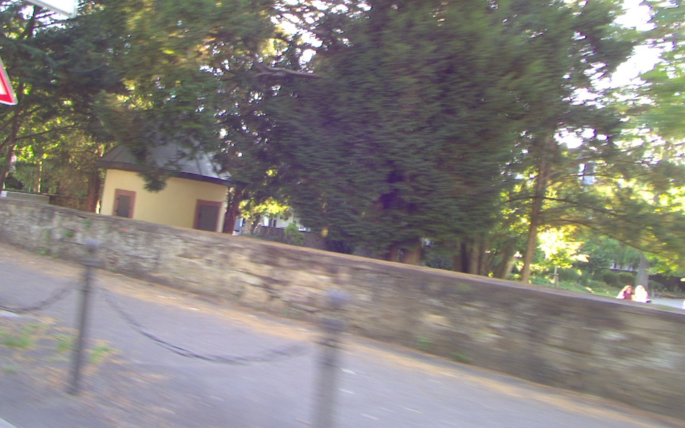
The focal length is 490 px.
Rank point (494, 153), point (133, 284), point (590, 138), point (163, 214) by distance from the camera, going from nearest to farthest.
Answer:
1. point (133, 284)
2. point (494, 153)
3. point (590, 138)
4. point (163, 214)

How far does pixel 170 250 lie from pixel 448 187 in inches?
190

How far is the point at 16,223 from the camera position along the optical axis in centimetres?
928

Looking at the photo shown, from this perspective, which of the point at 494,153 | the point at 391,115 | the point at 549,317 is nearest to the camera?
the point at 549,317

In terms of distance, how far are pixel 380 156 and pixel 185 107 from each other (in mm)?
3281

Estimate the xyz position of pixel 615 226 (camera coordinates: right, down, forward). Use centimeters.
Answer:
(756, 34, 1447)

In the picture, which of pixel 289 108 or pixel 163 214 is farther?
pixel 163 214

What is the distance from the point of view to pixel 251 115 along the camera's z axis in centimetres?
1115

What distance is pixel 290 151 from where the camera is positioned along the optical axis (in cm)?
908

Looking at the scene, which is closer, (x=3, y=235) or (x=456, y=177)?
(x=456, y=177)

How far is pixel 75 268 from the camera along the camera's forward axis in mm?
7881

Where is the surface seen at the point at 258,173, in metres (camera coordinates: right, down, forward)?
(-1.70, -0.78, 9.75)

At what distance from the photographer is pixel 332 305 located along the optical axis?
19.6ft

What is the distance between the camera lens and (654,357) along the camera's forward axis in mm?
4563

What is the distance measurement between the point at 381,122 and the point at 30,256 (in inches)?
264

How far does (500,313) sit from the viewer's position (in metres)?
5.13

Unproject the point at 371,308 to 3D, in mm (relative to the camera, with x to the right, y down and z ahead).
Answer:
(322, 1048, 5751)

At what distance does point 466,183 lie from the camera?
9.27 metres

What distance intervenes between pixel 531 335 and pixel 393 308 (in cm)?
143

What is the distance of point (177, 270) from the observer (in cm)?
716

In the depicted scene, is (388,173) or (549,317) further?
(388,173)

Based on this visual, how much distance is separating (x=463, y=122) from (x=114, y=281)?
6.24 metres

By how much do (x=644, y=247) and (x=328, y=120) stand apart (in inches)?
410
